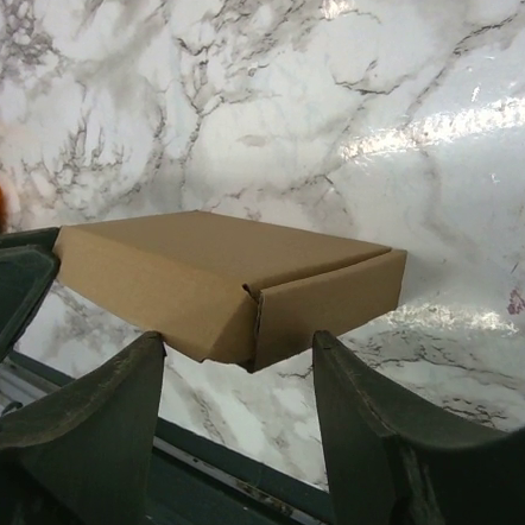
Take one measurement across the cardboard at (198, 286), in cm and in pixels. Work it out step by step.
Actual size ≈ 13.6 cm
Opposite edges: (61, 261), (373, 318)
Size in the image = √((373 - 61)² + (318 - 261)²) = 317 px
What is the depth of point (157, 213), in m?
0.304
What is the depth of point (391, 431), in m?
0.071
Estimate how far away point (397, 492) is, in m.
0.063
